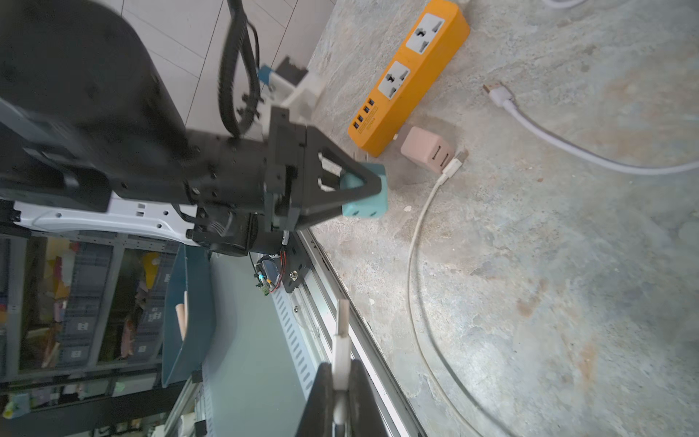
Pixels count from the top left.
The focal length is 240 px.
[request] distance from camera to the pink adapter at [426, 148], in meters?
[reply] Depth: 0.232 m.
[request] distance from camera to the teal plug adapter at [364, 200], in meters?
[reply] Depth: 0.231 m.
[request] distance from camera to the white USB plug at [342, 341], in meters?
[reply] Depth: 0.095 m.
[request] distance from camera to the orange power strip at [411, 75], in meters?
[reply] Depth: 0.271 m.
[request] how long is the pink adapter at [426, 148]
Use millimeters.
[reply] Roughly 50 mm.
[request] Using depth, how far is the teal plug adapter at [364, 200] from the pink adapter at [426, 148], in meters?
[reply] 0.075 m
